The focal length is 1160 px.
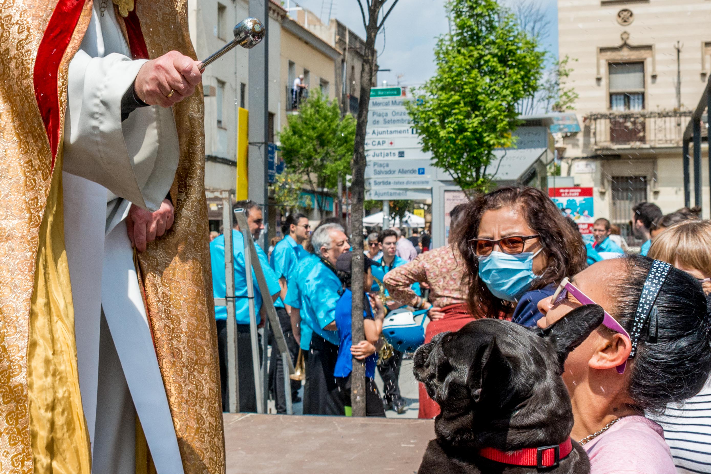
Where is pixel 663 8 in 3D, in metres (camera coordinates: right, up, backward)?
(11.08, 8.31, -43.32)

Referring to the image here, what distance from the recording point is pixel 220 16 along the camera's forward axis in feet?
118

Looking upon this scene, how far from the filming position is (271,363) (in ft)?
30.5

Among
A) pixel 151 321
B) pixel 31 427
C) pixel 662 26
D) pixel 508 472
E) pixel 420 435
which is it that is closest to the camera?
pixel 508 472

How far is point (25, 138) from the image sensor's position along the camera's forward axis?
2.67 m

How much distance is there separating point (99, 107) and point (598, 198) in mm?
41397

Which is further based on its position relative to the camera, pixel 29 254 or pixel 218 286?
pixel 218 286

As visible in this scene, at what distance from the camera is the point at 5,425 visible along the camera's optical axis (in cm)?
251

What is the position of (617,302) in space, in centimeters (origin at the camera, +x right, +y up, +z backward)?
(49, -12, -226)

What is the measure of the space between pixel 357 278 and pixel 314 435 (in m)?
3.72

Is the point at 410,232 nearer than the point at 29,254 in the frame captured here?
No

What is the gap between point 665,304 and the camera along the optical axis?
7.43 ft

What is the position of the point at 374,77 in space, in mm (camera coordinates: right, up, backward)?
(196, 1675, -12203)

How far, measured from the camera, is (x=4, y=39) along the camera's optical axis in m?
2.68

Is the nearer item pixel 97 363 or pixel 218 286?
pixel 97 363

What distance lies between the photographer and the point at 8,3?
2.71 meters

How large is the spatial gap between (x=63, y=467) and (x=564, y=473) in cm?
126

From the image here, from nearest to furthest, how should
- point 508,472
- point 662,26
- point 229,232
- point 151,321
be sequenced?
1. point 508,472
2. point 151,321
3. point 229,232
4. point 662,26

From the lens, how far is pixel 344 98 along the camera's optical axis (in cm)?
5118

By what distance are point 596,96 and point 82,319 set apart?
41915mm

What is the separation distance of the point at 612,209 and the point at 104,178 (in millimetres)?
41575

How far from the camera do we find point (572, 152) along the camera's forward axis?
43.3 metres

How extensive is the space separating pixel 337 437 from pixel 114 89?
12.2 feet
